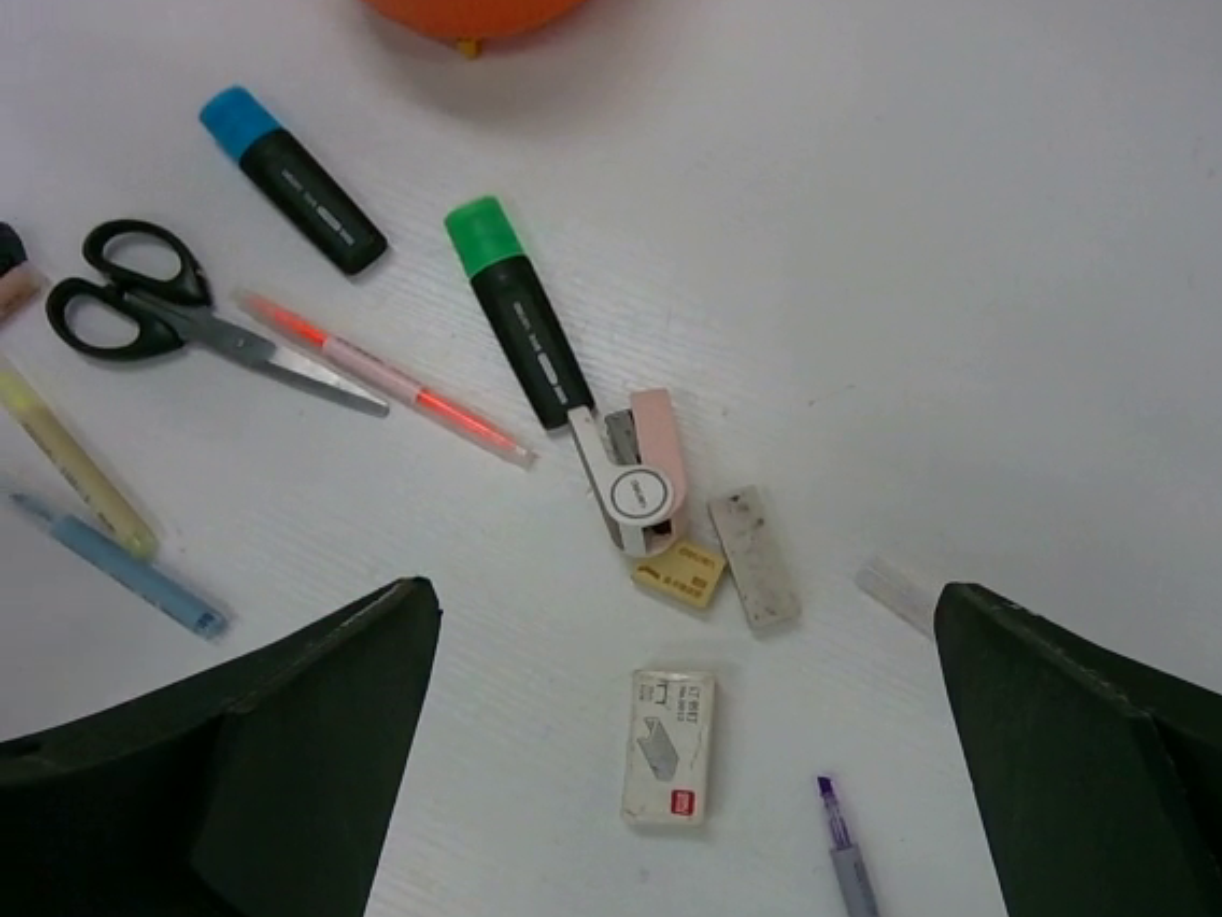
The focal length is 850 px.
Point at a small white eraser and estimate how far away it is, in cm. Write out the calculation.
Position in the image: (672, 700)
Edge pixels: (663, 825), (673, 672)
Size in pixels = sqrt((673 - 663)**2 + (825 - 672)**2) = 153 px
Actual size ~ 5.4 cm
Distance from the camera = focal length * actual size / size in pixels = 850 * 5.4 / 153 = 30.0 cm
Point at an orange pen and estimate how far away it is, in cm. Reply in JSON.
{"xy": [347, 356], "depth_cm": 35.5}
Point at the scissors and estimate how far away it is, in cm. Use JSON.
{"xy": [175, 317], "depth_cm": 36.3}
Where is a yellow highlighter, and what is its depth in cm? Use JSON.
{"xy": [136, 528], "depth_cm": 34.0}
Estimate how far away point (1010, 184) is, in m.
0.377
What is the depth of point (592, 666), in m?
0.331
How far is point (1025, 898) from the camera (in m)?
0.110
